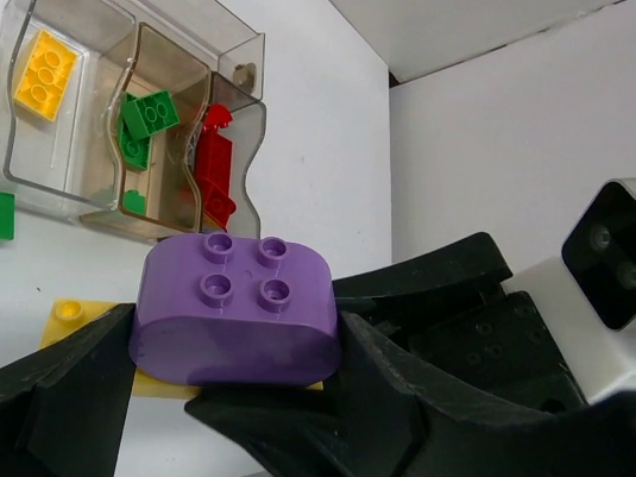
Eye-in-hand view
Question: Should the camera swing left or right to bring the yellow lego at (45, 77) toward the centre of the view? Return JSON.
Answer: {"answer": "left"}

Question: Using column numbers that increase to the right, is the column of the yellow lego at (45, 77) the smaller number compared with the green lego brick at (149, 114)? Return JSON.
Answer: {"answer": "yes"}

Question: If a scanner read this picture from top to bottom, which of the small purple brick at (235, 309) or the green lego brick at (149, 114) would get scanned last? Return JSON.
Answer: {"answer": "the small purple brick"}

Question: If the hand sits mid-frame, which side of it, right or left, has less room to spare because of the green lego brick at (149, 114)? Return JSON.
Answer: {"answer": "left"}

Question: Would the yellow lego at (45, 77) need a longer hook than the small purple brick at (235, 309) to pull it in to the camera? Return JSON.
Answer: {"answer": "yes"}

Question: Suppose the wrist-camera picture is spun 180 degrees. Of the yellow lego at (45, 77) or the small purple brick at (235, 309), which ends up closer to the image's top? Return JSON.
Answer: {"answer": "the small purple brick"}

